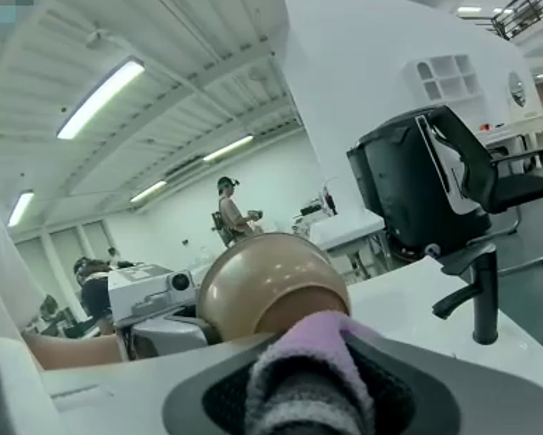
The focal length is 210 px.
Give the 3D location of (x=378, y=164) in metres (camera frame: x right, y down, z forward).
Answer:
(0.775, -0.403, 1.422)

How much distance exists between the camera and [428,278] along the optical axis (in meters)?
0.456

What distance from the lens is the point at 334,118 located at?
173.3cm

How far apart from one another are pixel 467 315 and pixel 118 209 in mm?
7016

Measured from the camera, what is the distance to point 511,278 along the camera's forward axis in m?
0.664

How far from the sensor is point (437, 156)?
113.7 cm

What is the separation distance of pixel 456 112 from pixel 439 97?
305 millimetres

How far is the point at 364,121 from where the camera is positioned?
7.517 ft

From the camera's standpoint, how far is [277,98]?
150.15 inches

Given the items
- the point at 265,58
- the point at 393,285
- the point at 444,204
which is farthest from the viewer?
the point at 265,58

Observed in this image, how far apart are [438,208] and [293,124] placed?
4.241m

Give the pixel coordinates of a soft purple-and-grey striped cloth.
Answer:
[310,359]

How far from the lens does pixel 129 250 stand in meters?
5.470

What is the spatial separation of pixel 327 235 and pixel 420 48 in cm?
290.4

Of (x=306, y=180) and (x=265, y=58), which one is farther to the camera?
(x=306, y=180)

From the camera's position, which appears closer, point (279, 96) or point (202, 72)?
point (202, 72)

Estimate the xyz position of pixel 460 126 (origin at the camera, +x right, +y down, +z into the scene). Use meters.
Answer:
(0.874, -0.456, 0.724)

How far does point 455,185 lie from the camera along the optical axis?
43.98 inches
